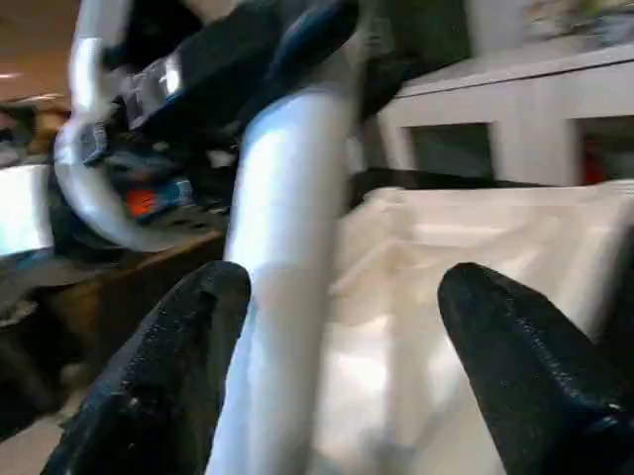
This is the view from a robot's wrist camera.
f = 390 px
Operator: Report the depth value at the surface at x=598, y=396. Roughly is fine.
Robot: 6 centimetres
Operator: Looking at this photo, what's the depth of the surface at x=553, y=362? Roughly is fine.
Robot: 7 centimetres
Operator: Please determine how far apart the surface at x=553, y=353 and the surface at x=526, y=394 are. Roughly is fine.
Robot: 1 centimetre
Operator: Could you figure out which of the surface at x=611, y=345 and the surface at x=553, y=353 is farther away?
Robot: the surface at x=611, y=345
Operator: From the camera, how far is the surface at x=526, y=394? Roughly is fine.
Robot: 7 centimetres
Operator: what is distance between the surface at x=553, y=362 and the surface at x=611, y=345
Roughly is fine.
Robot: 34 centimetres
